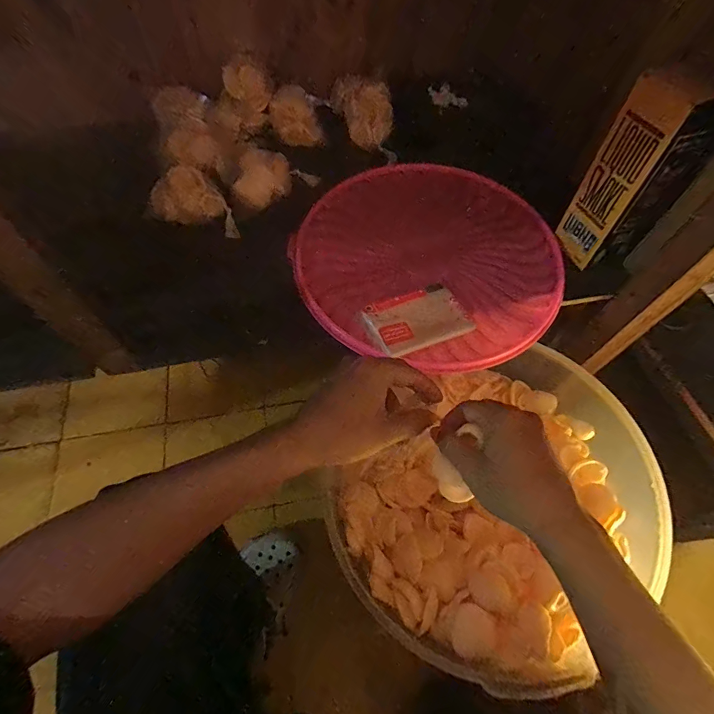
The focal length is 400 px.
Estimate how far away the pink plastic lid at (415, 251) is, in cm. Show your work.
Opposite edges: (293, 269), (564, 269)
Physical size ≈ 35.2 cm
Size in the image = 564 − 293 = 271 px
Depth = focal length × physical size ÷ size in the image = 400 × 35.2 ÷ 271 = 52.0 cm
